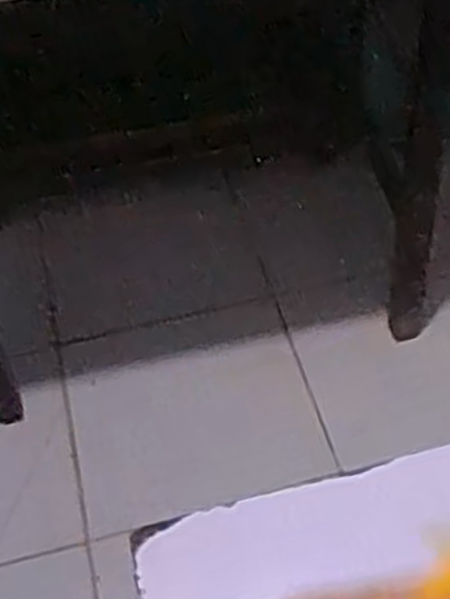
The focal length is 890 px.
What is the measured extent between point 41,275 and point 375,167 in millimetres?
625

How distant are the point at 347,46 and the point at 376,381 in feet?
2.138

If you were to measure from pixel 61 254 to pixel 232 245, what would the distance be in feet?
0.990

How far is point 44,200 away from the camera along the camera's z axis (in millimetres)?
1545

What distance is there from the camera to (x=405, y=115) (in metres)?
1.393

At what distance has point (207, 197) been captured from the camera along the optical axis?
153.0 cm

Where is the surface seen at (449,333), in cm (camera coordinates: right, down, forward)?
(41.8, 6.4, 163.6)

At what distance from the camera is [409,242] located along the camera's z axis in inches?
61.46

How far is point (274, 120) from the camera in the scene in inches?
55.58

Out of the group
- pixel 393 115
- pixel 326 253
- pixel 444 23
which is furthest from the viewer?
pixel 326 253

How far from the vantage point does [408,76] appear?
4.383 ft

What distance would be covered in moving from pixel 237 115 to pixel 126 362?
523 mm

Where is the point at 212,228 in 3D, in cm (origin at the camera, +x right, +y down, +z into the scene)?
(-2.0, -12.6, 157.0)

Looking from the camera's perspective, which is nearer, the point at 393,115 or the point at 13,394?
the point at 393,115

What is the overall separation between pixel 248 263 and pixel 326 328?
192 millimetres

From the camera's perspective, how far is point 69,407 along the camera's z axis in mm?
1607

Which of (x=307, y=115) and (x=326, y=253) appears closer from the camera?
(x=307, y=115)

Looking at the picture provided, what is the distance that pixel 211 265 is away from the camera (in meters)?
1.614

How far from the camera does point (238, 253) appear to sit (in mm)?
1601

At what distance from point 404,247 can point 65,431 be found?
2.243 ft

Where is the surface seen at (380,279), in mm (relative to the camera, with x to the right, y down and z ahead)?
(283, -37, 1601)

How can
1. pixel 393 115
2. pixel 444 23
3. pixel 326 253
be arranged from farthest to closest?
1. pixel 326 253
2. pixel 393 115
3. pixel 444 23

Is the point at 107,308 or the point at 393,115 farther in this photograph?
the point at 107,308
